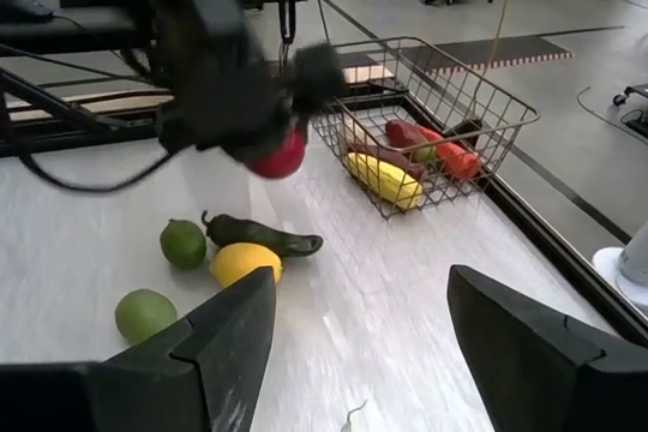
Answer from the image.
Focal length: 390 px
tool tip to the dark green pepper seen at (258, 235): 321 millimeters
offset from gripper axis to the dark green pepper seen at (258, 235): 85 millimeters to the left, 109 millimeters down
